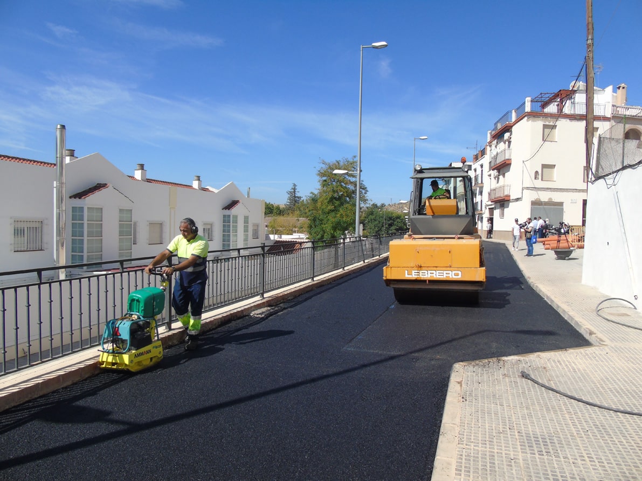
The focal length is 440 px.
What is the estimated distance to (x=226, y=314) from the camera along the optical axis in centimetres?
680

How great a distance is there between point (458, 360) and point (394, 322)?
2.03 meters

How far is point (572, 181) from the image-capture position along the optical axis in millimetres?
35031

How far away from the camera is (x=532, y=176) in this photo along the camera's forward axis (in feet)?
117

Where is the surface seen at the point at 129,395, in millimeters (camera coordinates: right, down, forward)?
(-1743, 1406, 3980)

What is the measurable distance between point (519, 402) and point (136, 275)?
4.70 meters

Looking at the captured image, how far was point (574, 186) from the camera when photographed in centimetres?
3500

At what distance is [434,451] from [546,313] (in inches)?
227

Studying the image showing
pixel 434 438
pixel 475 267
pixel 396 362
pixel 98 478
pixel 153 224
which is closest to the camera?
pixel 98 478

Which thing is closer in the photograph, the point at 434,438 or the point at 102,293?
the point at 434,438

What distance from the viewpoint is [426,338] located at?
6133 millimetres

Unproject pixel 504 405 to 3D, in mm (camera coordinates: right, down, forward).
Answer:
(1557, 1402, 3711)

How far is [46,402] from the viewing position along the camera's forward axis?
150 inches

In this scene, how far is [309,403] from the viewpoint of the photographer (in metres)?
3.87

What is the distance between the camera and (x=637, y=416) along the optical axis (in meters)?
3.49

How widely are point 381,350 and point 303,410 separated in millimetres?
1976

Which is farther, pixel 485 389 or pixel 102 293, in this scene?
pixel 102 293

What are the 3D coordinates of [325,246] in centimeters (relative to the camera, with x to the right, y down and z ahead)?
(13, 16, 1202)

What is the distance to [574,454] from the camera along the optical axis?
2.93 meters

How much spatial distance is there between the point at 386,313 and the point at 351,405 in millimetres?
4050

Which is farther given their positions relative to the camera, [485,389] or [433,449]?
[485,389]

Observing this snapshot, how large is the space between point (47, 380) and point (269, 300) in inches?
174

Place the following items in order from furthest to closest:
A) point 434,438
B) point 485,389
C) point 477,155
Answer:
point 477,155 → point 485,389 → point 434,438
